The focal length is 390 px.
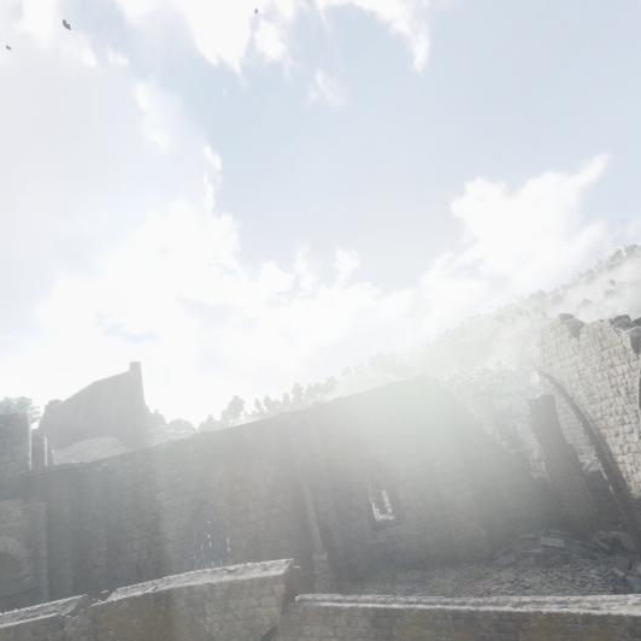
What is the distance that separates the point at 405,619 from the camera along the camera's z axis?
639 cm

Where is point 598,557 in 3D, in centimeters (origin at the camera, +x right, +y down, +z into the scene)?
(906, 782, 1241)

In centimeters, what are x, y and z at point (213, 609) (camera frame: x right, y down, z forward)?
(-194, 529, 685)

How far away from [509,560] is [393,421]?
635 cm

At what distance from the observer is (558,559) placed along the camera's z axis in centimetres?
1274

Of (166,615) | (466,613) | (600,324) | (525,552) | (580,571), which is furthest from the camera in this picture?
(525,552)

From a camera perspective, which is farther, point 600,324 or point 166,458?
point 166,458

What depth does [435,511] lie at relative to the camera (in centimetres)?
1549

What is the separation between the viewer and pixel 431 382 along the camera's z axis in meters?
16.9

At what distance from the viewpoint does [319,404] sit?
56.4ft

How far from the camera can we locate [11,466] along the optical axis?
15.8m

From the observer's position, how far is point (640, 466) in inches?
417

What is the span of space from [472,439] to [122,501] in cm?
1538

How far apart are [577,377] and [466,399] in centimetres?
1191

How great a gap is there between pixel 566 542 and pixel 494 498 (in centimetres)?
266

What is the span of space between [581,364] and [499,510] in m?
7.16

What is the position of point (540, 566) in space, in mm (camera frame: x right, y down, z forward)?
(7399, 8388, 12785)

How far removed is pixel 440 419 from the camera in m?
16.4

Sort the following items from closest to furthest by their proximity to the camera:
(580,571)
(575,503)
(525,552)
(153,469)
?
(580,571)
(525,552)
(575,503)
(153,469)

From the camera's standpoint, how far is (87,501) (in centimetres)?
1637

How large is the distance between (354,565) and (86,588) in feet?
35.6

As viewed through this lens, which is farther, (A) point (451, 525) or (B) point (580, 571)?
(A) point (451, 525)

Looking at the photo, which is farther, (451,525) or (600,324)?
(451,525)
